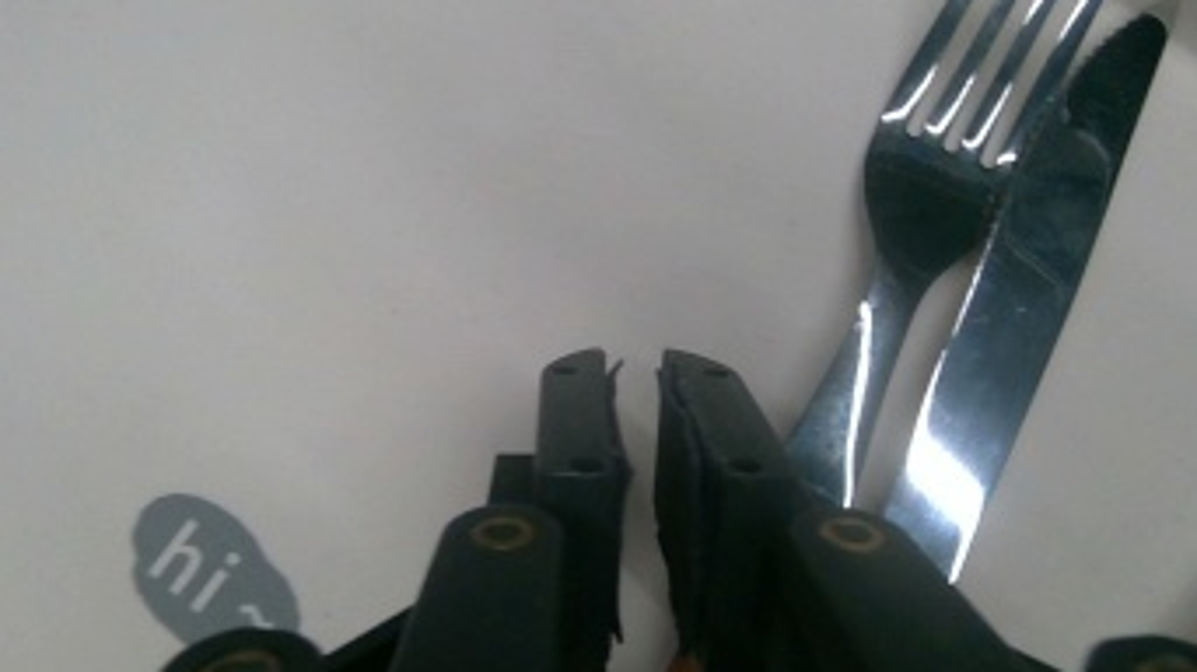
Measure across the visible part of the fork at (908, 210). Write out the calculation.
Physical size: about 1.9 cm
Opposite edges: (866, 189), (979, 246)
Apparent size = sqrt((979 - 866)^2 + (246 - 189)^2) = 127 px
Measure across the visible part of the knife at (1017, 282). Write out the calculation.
Physical size: about 1.5 cm
Opposite edges: (976, 266), (1070, 304)
Apparent size = sqrt((1070 - 976)^2 + (304 - 266)^2) = 101 px
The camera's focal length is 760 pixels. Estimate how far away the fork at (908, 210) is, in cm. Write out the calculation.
Depth = focal length * physical size / apparent size = 760 * 1.9 / 127 = 11.4 cm
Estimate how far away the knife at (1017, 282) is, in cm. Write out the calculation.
Depth = focal length * physical size / apparent size = 760 * 1.5 / 101 = 11.3 cm
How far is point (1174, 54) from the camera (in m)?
0.13
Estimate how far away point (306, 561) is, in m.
0.12
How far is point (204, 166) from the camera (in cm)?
13.0
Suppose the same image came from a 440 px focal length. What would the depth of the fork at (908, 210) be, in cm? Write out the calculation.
Depth = focal length * physical size / apparent size = 440 * 1.9 / 127 = 6.6 cm
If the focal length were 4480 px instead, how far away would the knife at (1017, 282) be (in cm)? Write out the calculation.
Depth = focal length * physical size / apparent size = 4480 * 1.5 / 101 = 66.5 cm
